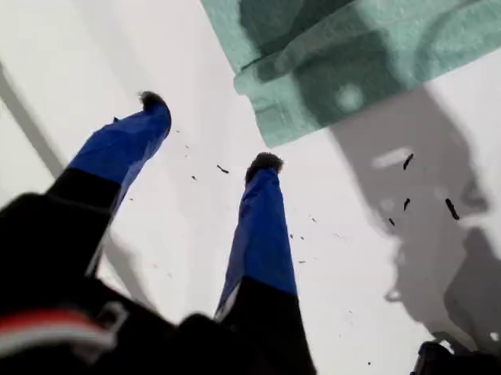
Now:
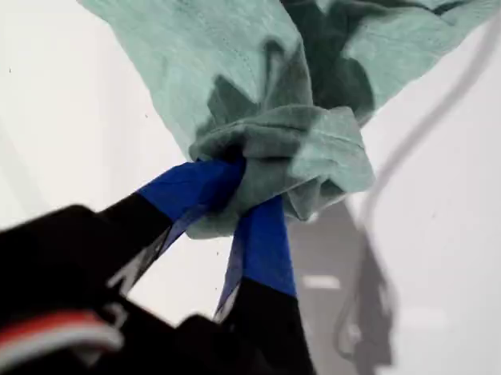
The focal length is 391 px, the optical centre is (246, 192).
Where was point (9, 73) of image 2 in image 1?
out of view
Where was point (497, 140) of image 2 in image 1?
out of view
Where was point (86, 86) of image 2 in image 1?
out of view
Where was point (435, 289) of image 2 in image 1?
out of view
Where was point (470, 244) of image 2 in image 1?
out of view
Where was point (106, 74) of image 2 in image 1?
out of view
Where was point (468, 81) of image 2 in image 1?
out of view
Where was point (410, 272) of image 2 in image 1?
out of view
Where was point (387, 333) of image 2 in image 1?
out of view
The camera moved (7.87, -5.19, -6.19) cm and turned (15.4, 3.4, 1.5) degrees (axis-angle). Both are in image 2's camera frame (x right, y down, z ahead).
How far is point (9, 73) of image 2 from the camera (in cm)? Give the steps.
Same point in image 1: out of view, so can't triangulate
Estimated depth ≈ 30.7 cm
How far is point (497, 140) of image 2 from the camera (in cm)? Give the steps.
Same point in image 1: out of view, so can't triangulate
Estimated depth ≈ 21.1 cm
